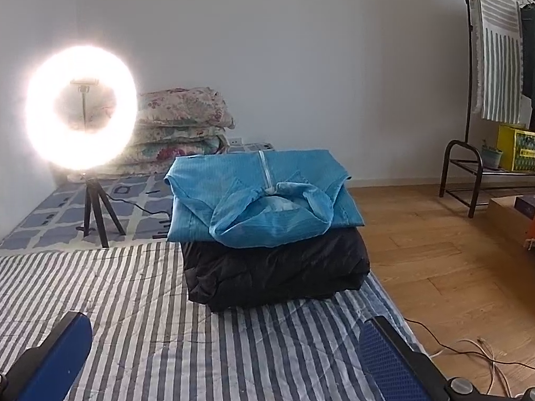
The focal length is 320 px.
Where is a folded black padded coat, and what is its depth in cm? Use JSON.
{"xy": [272, 269], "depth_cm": 44.6}
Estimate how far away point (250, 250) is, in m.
0.47
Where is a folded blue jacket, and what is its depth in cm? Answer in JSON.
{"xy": [260, 192], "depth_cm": 53.9}
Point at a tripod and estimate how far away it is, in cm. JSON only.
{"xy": [89, 194], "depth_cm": 76.0}
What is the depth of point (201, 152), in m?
1.29
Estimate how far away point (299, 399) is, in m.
0.36
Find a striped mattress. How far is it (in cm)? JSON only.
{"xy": [199, 380], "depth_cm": 39.8}
